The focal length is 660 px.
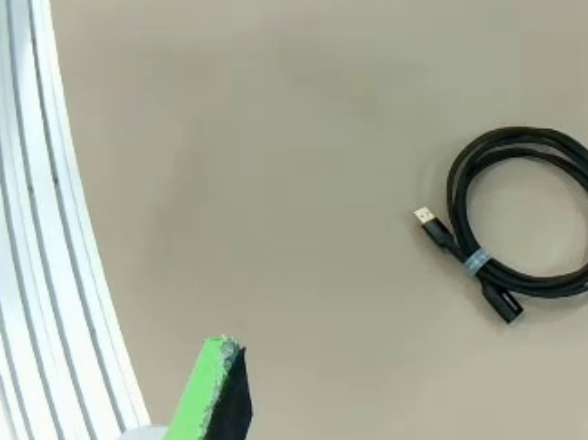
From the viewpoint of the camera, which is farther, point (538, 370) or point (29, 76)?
point (29, 76)

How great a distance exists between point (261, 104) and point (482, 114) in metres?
0.18

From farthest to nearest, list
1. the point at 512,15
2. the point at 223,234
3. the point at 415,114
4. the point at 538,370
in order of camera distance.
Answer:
the point at 512,15, the point at 415,114, the point at 223,234, the point at 538,370

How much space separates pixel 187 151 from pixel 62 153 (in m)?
0.23

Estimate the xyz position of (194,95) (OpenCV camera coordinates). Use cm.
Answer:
(-8.4, -10.2, 53.6)

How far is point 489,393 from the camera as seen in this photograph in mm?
434

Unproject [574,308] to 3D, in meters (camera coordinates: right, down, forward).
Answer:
(0.209, 0.069, 0.459)

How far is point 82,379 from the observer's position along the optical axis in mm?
580

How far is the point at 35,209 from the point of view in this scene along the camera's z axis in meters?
0.65

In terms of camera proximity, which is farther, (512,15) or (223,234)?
(512,15)

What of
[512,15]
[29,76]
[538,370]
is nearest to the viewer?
[538,370]

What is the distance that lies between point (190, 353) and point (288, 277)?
8.8cm

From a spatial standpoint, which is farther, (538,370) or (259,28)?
(259,28)

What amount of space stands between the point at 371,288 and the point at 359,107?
15.6 cm

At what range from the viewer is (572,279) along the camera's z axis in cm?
44.7

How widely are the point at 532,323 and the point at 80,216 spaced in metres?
0.44

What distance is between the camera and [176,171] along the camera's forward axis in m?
0.51

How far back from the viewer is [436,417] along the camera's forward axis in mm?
428

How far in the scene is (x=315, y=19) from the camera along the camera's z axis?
57.1 cm

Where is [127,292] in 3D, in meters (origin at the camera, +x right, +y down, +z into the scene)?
(-0.121, 0.052, 0.464)

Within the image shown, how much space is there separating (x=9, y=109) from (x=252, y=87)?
0.34 metres

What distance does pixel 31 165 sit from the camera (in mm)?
674

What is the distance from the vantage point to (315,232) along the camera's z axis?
485 mm
